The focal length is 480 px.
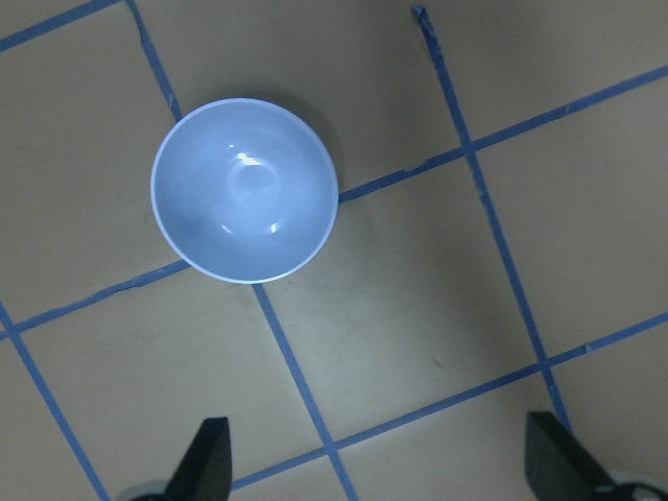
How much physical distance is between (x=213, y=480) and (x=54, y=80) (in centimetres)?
43.4

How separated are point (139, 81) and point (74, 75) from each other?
57 millimetres

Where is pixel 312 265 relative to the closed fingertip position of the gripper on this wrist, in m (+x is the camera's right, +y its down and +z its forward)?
(-0.036, -0.045, 0.314)

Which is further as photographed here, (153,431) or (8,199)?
(153,431)

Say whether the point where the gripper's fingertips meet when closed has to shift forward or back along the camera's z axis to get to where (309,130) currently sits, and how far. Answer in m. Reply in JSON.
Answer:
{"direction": "forward", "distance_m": 0.227}

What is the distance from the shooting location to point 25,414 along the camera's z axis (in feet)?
1.588

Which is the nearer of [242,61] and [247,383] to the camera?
[242,61]

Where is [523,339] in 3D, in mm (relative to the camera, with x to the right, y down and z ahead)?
(192, 90, 499)

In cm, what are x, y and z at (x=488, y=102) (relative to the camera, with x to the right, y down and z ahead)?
(14.3, -14.1, 45.6)

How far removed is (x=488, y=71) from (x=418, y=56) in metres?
0.068

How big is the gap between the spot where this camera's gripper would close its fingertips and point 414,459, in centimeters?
39.8

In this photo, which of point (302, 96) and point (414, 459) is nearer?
point (302, 96)

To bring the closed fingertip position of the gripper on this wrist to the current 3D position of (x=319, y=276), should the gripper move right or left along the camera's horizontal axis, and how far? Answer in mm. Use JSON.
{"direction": "left", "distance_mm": 29}

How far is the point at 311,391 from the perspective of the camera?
497 millimetres

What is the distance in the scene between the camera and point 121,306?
470 mm

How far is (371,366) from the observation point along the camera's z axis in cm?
49.5

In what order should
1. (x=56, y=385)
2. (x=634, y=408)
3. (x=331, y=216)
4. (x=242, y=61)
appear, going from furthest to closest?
1. (x=634, y=408)
2. (x=56, y=385)
3. (x=242, y=61)
4. (x=331, y=216)

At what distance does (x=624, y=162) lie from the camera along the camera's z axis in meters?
0.472

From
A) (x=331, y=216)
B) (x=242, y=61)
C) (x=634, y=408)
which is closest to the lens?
(x=331, y=216)

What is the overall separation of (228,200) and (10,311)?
9.43 inches

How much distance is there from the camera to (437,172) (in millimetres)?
465

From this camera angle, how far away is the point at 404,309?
0.487 metres

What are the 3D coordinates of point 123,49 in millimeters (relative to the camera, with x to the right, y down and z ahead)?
(-190, -182, 432)

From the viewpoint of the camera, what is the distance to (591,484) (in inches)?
4.31

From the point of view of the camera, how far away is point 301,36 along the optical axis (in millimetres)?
438

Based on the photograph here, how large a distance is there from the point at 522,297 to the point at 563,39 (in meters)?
0.249

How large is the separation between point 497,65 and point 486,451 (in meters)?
0.394
